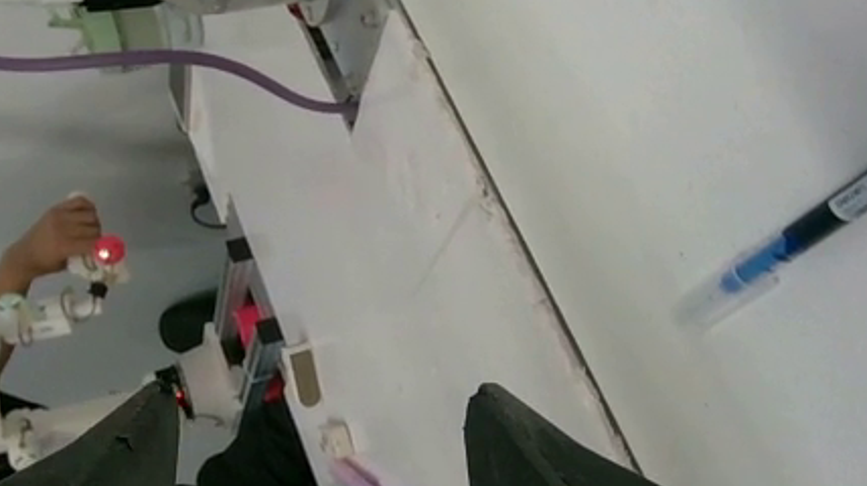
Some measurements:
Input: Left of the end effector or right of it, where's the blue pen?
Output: Right!
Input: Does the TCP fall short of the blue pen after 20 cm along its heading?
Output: No.
